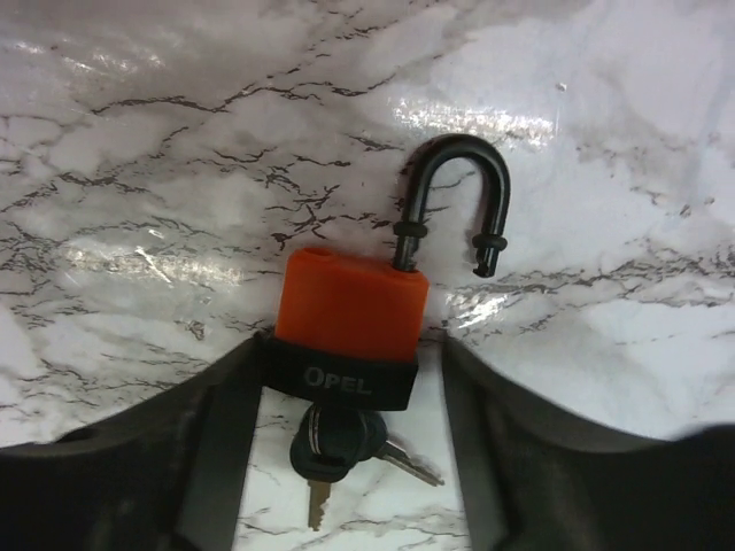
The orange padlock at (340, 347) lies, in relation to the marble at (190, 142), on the right side of it in the image.
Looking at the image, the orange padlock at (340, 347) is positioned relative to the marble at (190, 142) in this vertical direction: down.
